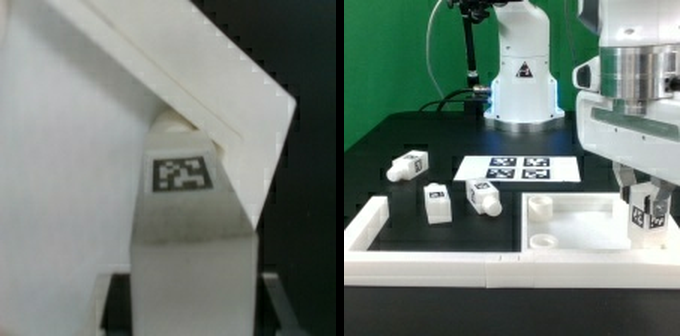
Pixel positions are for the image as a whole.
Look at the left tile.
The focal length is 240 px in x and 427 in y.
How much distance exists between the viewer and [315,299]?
17.2cm

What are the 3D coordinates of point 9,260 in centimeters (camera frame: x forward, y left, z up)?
(14.9, 10.1, -3.4)

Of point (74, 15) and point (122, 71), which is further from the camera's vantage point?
point (122, 71)

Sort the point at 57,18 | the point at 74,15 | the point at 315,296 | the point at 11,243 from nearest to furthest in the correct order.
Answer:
the point at 74,15 → the point at 57,18 → the point at 11,243 → the point at 315,296

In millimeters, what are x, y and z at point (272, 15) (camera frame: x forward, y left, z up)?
(137, -58, 48)

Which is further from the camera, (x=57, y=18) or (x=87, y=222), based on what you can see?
(x=87, y=222)

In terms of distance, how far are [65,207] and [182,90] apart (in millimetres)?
85

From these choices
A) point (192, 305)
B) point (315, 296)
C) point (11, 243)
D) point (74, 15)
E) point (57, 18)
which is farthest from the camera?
point (315, 296)

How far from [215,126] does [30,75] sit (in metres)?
0.102

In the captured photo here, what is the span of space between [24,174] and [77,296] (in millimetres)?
54

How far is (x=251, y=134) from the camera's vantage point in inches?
4.69

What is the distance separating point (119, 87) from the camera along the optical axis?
0.135 metres

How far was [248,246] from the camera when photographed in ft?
0.202

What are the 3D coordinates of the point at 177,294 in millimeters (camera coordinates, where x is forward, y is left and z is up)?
(62, -2, -19)

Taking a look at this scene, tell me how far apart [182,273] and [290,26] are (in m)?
0.119

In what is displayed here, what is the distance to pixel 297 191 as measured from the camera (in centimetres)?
15.7

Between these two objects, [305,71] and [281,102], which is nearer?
[281,102]

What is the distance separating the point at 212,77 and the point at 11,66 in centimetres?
10.8

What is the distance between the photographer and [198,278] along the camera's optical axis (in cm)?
6.2

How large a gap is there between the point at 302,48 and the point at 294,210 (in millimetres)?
59

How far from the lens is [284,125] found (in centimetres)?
12.0

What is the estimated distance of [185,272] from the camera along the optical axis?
2.41 inches

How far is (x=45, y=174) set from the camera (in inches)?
5.55
